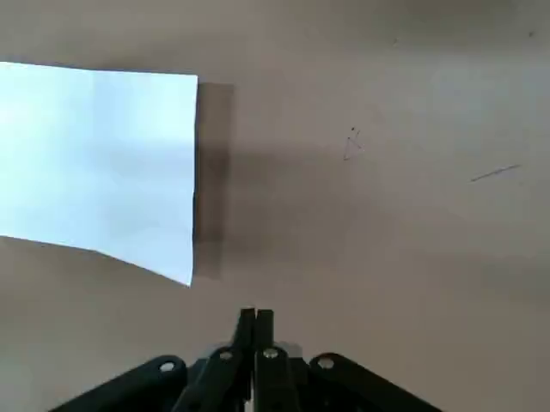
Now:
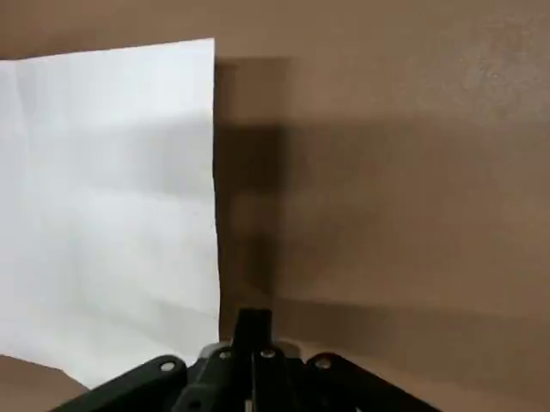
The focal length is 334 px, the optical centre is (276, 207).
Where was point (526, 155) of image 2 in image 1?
[321, 131]
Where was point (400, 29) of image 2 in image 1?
[277, 78]
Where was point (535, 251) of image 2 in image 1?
[326, 169]
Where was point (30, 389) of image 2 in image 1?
[68, 268]
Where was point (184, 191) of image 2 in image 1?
[180, 143]
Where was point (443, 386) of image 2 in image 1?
[296, 233]
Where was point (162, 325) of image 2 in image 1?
[162, 215]
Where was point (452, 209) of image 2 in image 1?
[297, 152]
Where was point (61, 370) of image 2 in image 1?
[94, 251]
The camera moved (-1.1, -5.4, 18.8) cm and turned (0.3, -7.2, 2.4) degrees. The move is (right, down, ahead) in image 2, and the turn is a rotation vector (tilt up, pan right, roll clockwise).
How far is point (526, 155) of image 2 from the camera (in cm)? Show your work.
In image 1: (321, 131)
Lens distortion: small
With the camera's turn undone = (321, 131) rotated by (-0.3, 7.2, -2.4) degrees = (361, 128)
Shift in x = 361 − 526 = -165 px
Pixels from centre = 361 − 276 = 85 px
Depth = (focal length × move right − pixels from centre × move ahead) ÷ shift = (334 × (-1.1) − 85 × 18.8) ÷ (-165) = (-367.4 − 1598) ÷ (-165) = -1965.4 ÷ (-165) = 11.9 cm
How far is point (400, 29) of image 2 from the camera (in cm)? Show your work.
In image 1: (277, 78)
Lens distortion: small
With the camera's turn undone = (277, 78) rotated by (-0.3, 7.2, -2.4) degrees = (314, 78)
Shift in x = 314 − 400 = -86 px
Pixels from centre = 314 − 276 = 38 px
Depth = (focal length × move right − pixels from centre × move ahead) ÷ shift = (334 × (-1.1) − 38 × 18.8) ÷ (-86) = (-367.4 − 714.4) ÷ (-86) = -1081.8 ÷ (-86) = 12.6 cm
